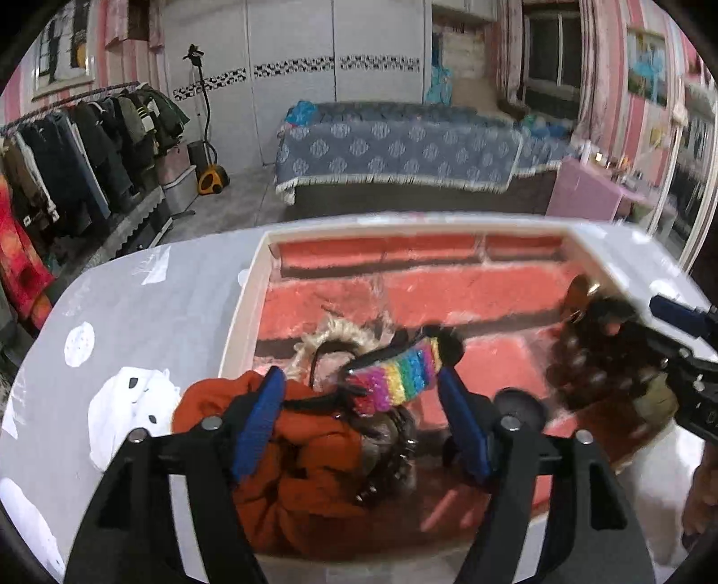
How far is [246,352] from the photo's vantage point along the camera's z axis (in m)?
0.168

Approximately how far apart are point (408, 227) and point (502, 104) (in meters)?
3.475

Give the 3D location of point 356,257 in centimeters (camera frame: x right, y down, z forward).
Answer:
(-0.3, -3.4, 25.3)

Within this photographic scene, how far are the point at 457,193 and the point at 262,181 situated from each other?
200.5cm

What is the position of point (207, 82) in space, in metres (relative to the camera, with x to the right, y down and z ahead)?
(-1.683, -2.348, 2.019)

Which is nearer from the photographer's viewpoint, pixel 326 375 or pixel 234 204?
pixel 326 375

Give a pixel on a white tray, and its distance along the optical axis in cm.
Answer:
(242, 310), 17.4 cm

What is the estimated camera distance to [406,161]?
1203 millimetres

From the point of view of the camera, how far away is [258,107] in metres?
2.392

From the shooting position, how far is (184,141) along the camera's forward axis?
2096 mm

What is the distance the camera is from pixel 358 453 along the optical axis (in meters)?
0.105

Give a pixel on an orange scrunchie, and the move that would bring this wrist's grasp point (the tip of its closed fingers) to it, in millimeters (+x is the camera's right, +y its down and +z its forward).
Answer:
(310, 458), offset (-20, 32, -34)

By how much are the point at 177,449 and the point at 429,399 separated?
13.5 centimetres

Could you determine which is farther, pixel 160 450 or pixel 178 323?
pixel 178 323

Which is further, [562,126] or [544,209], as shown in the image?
[562,126]

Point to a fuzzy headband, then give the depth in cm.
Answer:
[341, 335], 15.8 cm

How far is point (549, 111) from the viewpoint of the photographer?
1936 mm

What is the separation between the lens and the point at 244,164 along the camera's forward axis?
2.792m

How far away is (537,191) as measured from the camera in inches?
55.69

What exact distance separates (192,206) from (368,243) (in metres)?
2.705
